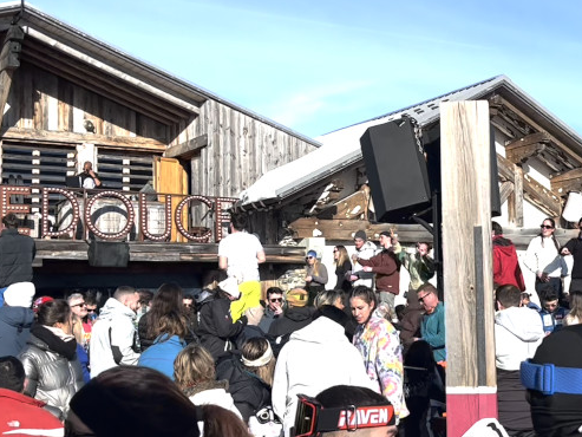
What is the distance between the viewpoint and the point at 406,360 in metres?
9.50

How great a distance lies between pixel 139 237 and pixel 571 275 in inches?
282

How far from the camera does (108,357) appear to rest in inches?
320

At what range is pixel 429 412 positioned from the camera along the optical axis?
9344 mm

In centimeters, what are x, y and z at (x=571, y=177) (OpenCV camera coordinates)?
(558, -81, 1824)

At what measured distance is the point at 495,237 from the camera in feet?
37.3

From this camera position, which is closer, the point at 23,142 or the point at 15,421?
the point at 15,421

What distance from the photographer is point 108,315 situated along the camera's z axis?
8.18 m

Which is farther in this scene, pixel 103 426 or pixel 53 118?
pixel 53 118

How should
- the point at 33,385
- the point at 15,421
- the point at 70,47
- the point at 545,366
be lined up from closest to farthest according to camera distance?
the point at 545,366, the point at 15,421, the point at 33,385, the point at 70,47

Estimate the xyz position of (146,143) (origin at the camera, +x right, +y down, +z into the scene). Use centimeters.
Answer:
(-280, -146, 1818)

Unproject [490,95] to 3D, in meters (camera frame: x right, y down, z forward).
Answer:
(3.68, -2.27, 16.99)

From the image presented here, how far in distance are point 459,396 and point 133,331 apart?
3791mm

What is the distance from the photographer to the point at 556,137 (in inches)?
702

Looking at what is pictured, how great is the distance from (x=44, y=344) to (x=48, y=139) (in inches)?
441

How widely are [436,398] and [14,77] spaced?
36.2ft

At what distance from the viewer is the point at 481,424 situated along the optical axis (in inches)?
181

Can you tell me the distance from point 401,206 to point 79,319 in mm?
5104

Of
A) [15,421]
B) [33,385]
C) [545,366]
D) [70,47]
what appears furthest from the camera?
[70,47]

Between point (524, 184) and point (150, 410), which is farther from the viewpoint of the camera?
point (524, 184)

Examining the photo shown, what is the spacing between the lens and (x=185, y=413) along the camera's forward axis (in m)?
2.52

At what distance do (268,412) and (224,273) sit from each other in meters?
9.71

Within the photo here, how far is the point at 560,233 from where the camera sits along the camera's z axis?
18045mm
